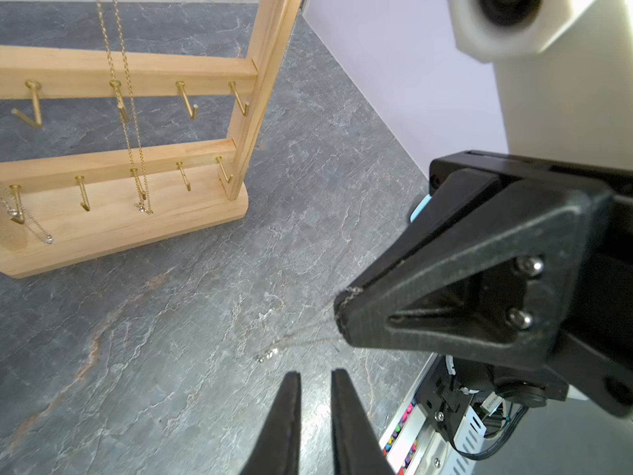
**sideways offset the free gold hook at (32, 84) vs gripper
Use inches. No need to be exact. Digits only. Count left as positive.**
6

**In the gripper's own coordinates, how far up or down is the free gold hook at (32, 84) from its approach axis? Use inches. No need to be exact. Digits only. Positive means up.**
4

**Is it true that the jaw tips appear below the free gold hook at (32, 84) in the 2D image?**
yes

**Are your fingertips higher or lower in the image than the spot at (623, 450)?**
higher

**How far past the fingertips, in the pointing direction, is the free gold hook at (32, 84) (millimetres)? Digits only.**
111

